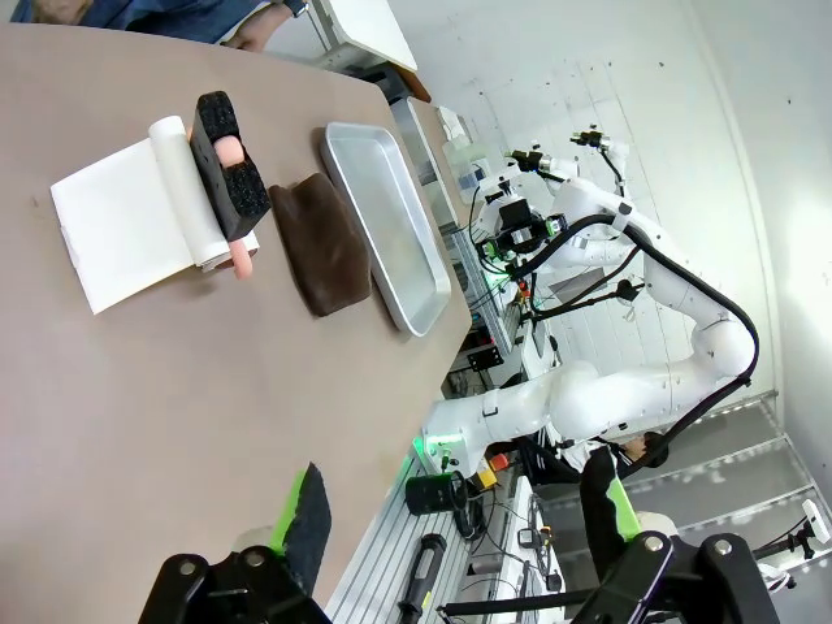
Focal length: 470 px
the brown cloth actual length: 162 mm
